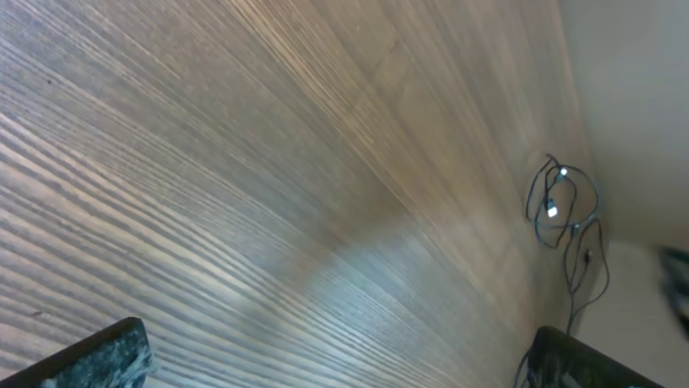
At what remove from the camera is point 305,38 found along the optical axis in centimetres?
27.8

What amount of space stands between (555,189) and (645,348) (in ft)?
1.704

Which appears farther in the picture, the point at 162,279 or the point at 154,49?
the point at 162,279

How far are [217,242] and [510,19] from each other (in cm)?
41.5

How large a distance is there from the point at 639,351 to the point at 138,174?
1087mm

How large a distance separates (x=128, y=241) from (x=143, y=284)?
28 millimetres

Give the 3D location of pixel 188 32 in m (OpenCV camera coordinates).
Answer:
(-0.088, -0.091, 0.224)

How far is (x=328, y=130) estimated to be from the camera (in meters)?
0.307

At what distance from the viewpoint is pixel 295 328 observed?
0.321 meters

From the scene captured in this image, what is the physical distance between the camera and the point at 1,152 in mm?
178

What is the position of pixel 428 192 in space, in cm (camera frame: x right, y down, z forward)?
(8.6, -0.2, 41.3)

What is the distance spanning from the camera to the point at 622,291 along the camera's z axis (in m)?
0.964

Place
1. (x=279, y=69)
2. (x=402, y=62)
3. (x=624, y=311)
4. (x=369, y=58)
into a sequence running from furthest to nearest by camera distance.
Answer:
1. (x=624, y=311)
2. (x=402, y=62)
3. (x=369, y=58)
4. (x=279, y=69)

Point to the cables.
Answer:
(563, 208)

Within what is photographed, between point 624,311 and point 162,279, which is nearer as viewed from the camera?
point 162,279

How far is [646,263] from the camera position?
967 mm

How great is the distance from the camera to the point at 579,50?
0.604 meters

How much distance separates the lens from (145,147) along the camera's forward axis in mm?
219
